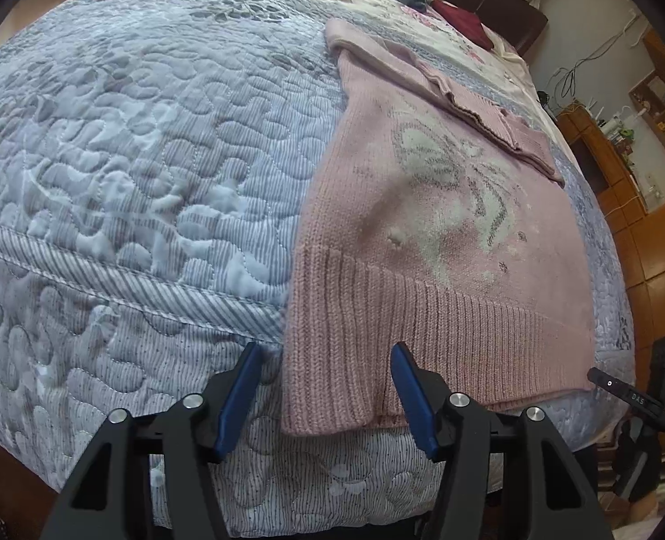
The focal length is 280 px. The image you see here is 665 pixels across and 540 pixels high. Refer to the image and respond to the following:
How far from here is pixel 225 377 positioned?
84 millimetres

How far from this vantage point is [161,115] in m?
0.125

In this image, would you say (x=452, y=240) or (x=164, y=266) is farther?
(x=452, y=240)

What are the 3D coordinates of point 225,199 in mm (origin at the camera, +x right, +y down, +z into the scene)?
(-56, -37, 133)

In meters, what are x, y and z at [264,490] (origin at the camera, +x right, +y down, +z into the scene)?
(-0.030, 0.100, 0.092)

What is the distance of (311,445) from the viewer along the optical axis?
0.109 m

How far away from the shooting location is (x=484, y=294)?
178 mm

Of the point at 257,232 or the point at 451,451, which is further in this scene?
the point at 257,232

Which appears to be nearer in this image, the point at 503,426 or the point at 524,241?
the point at 503,426

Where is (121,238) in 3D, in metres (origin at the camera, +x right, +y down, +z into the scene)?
(-0.101, -0.016, 0.102)

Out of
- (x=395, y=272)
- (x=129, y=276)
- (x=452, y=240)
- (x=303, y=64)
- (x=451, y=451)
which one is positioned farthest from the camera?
(x=303, y=64)

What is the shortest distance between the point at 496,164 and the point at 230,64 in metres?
0.322

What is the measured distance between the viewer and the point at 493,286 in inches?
7.34

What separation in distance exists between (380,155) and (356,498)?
0.652 ft

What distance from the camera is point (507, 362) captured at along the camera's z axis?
16.8 cm

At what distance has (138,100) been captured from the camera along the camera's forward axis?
120mm

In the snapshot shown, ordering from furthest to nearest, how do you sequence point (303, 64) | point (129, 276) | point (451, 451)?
point (303, 64) → point (129, 276) → point (451, 451)

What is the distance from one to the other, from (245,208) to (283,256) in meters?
0.034

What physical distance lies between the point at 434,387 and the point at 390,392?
50 mm

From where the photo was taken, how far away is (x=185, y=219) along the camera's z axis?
0.394ft

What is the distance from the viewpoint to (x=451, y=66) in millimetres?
481

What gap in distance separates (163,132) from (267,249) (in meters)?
0.099

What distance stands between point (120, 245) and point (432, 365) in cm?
17.6
